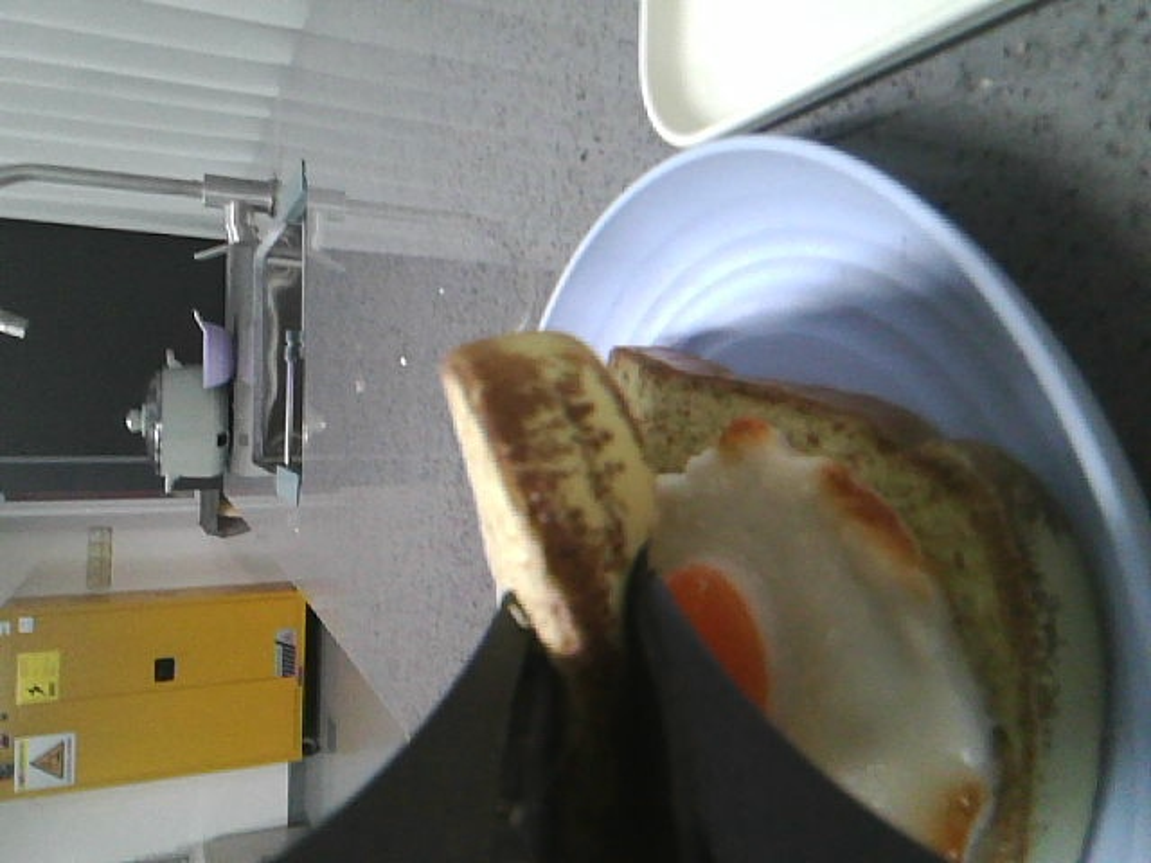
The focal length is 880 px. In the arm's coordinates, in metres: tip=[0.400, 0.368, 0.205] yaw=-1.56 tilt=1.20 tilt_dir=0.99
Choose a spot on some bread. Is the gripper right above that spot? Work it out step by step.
Bread: pixel (973, 507)
Where the gripper would land: (883, 639)
Gap right in the image ≈ 0.012 m
Gap up in the image ≈ 0.019 m
Image right, in the arm's axes = (cos(yaw), sin(yaw)) = (cos(-1.56), sin(-1.56)) = (0.011, -1.000)
Image up, in the arm's axes = (-sin(yaw), cos(yaw)) = (1.000, 0.011)
Move = gap right × image right + gap up × image up = 0.012 × (0.011, -1.000) + 0.019 × (1.000, 0.011) = (0.019, -0.012) m
Target = tip + move = (0.400, 0.368) + (0.019, -0.012) = (0.419, 0.356) m
Distance to move = √(0.019² + (-0.012)²) = 0.022 m
Lined up (within 0.02 m)? 0.022 ≥ 0.02, so no
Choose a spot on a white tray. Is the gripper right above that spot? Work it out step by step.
White tray: pixel (725, 63)
Where the gripper would land: (883, 639)
Gap right in the image ≈ -0.063 m
Gap up in the image ≈ 0.139 m
Image right, in the arm's axes = (cos(yaw), sin(yaw)) = (cos(-1.56), sin(-1.56)) = (0.011, -1.000)
Image up, in the arm's axes = (-sin(yaw), cos(yaw)) = (1.000, 0.011)
Move = gap right × image right + gap up × image up = -0.063 × (0.011, -1.000) + 0.139 × (1.000, 0.011) = (0.138, 0.065) m
Target = tip + move = (0.400, 0.368) + (0.138, 0.065) = (0.538, 0.433) m
Distance to move = √(0.138² + 0.065²) = 0.153 m
Lined up (within 0.02 m)? 0.153 ≥ 0.02, so no
